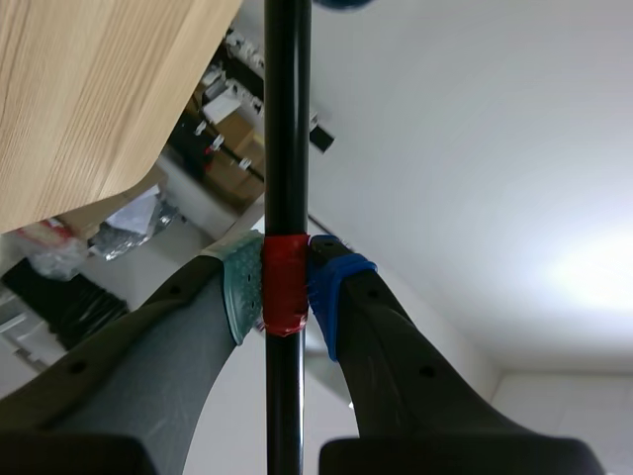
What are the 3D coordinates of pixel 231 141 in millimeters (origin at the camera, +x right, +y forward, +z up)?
(-520, 2218, 540)

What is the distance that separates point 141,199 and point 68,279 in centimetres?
63.0

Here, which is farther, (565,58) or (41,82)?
(565,58)

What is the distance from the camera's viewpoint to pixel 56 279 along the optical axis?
1.976 meters

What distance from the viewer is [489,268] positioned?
1928 millimetres

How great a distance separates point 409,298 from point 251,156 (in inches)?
53.53

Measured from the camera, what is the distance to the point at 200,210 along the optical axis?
2.169 metres

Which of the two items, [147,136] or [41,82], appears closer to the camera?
[41,82]

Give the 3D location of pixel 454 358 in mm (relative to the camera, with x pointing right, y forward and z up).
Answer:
(864, 2528, -810)

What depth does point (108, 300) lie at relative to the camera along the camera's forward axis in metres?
2.015

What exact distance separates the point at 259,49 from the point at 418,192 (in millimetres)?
951

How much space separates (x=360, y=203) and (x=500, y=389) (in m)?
1.571

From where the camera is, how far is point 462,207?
173.2cm

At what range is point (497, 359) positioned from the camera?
8.377 ft

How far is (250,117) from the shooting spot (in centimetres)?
220.1

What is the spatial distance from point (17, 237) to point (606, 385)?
2951 mm

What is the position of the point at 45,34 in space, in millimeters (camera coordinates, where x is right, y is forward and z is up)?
(-166, 229, 121)

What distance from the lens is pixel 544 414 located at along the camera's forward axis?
2.106 meters

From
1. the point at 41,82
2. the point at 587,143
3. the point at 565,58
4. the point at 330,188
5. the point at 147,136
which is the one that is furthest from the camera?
the point at 330,188

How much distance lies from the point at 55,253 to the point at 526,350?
2.584 meters

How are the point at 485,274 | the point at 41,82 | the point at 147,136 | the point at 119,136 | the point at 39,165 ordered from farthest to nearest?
the point at 485,274, the point at 147,136, the point at 119,136, the point at 39,165, the point at 41,82

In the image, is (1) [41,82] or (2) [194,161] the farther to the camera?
(2) [194,161]

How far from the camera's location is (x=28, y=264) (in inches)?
76.42
